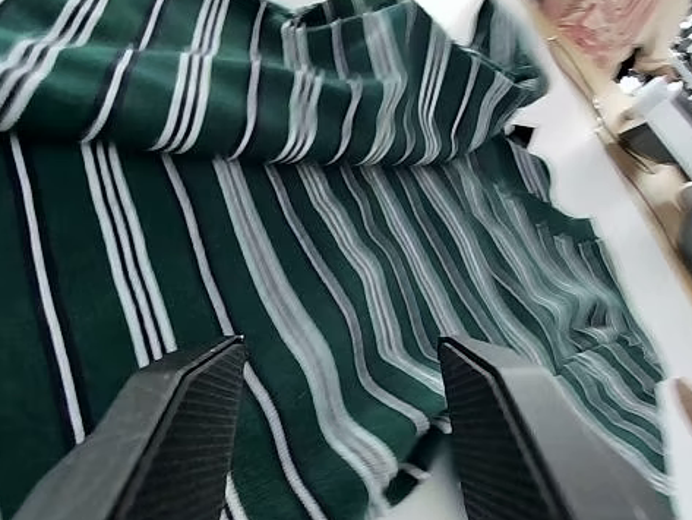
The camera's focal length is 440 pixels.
I want to know how far the spot at <79, 18> is from the camera. Answer: 166 mm.
How far would I have to move to get from the spot at <211, 248> to the spot at <18, 81> in a straight line? Answer: 65 mm.
quick q: the spot at <211, 248> under 200 mm from the cam? True or false? Answer: True.
how far is it the spot at <452, 119> to the spot at <79, 18> Answer: 182 mm.
Camera-to-spot at <193, 432> range? Answer: 71 mm.
What distance separates the spot at <271, 330> from the camera? Answer: 137 mm.
Check which of the spot at <18, 81> and the spot at <509, 290> is farther from the camera. Answer: The spot at <509, 290>.
